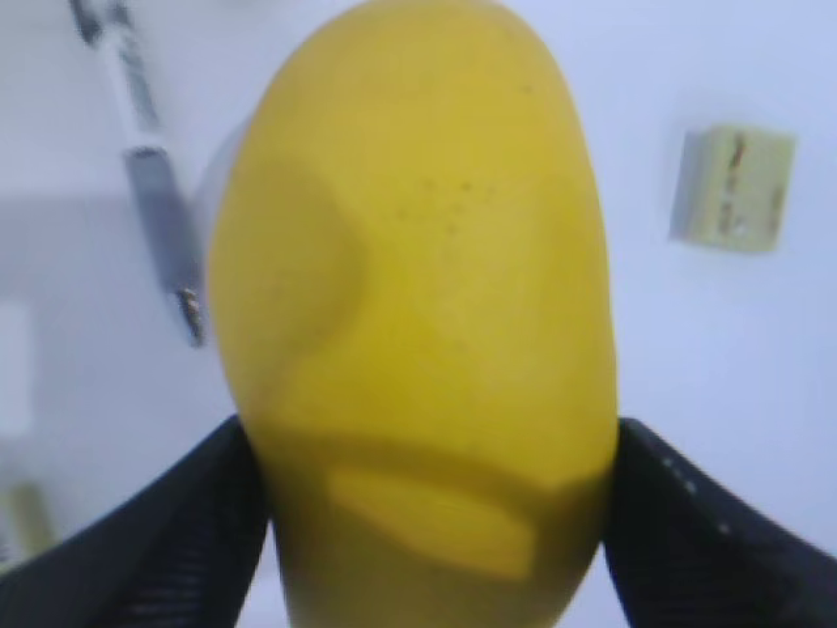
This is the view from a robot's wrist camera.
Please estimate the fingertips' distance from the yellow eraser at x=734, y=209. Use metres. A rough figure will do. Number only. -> 0.11
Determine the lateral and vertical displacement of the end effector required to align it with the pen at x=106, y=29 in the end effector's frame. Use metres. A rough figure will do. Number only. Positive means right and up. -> (-0.09, 0.08)
